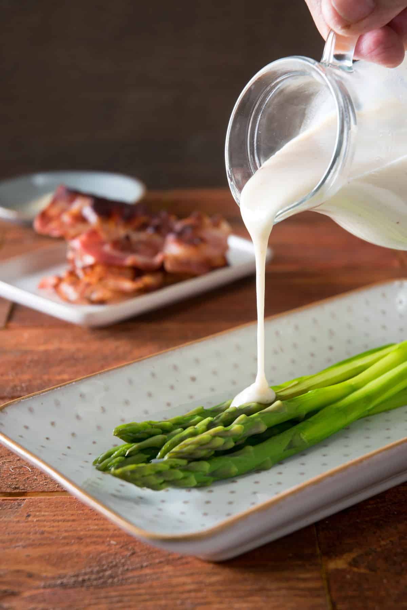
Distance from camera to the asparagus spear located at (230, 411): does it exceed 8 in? yes
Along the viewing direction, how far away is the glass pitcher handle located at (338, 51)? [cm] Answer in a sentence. The glass pitcher handle located at (338, 51) has a depth from the camera of 45.1 cm.
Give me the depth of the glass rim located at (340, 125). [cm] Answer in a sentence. From where the picture was taken, the glass rim located at (340, 125) is about 41.6 cm away.
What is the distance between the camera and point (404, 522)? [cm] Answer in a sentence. The distance from the camera to point (404, 522) is 41.5 cm.
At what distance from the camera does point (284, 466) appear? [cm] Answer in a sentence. Seen from the camera, point (284, 466) lies at a depth of 43.6 cm.
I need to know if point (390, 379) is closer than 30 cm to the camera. no
